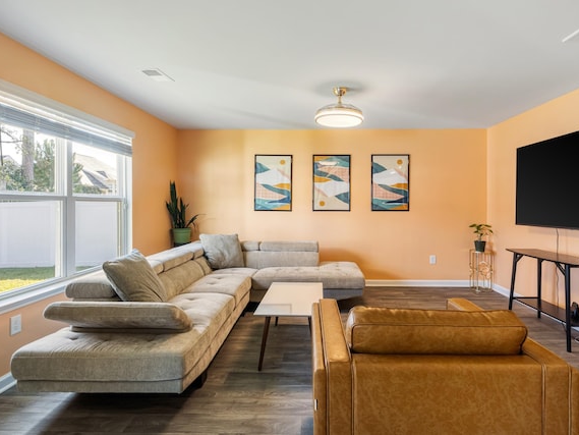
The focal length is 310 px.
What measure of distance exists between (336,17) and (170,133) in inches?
136

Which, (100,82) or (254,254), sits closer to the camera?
(100,82)

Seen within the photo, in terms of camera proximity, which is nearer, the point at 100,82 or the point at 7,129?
the point at 7,129

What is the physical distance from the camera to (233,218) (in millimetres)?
4860

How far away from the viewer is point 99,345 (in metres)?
1.83

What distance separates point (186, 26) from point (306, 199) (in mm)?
3028

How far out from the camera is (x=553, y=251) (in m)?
3.29

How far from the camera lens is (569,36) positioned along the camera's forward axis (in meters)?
2.03

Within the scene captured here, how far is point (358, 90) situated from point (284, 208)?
7.17ft

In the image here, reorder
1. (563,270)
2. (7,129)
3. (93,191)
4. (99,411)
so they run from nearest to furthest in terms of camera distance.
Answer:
(99,411) → (7,129) → (563,270) → (93,191)

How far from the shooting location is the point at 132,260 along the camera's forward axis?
7.62 ft

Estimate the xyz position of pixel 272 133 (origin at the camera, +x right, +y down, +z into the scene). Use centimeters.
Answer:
(-26, -128, 474)

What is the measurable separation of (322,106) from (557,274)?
317cm

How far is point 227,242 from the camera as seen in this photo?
411 cm

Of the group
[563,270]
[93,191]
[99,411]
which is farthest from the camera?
[93,191]

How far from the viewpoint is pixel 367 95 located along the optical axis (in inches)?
127

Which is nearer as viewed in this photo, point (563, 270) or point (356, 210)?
point (563, 270)

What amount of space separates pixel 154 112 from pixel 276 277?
2617 millimetres

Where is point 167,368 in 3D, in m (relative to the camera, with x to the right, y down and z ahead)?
(-0.68, 0.84, 1.73)

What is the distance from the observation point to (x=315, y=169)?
472 cm

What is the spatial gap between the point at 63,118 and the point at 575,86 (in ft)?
15.4

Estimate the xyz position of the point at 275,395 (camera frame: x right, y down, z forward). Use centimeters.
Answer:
(-9, 116, 201)

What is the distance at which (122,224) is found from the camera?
144 inches
